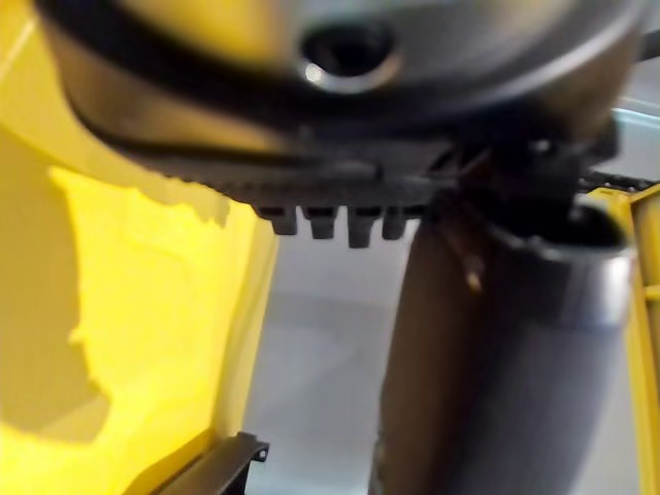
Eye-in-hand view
nearer the camera, pixel (31,288) or pixel (189,175) = pixel (189,175)
pixel (51,302) vs pixel (510,117) depth delta (cm) = 5.2
range pixel (491,225) to pixel (509,438) (cm) = 3.7
